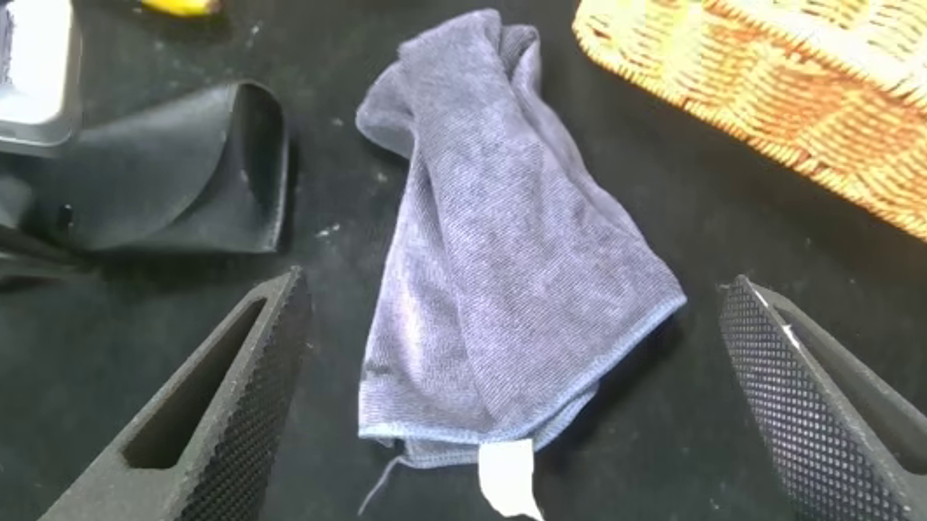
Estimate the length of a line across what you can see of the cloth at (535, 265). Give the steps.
Real size ≈ 11.4 cm
Edge pixels: (385, 267), (665, 265)
Size in the image = √((665 − 385)² + (267 − 265)²) = 280 px
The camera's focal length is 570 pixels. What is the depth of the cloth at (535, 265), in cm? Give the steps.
Depth = focal length × real size / size in the image = 570 × 11.4 / 280 = 23.2 cm
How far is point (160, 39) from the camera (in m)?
0.30
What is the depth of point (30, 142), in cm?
15.6
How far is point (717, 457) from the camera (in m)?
0.22
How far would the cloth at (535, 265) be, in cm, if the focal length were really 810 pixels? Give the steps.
Depth = focal length × real size / size in the image = 810 × 11.4 / 280 = 33.0 cm
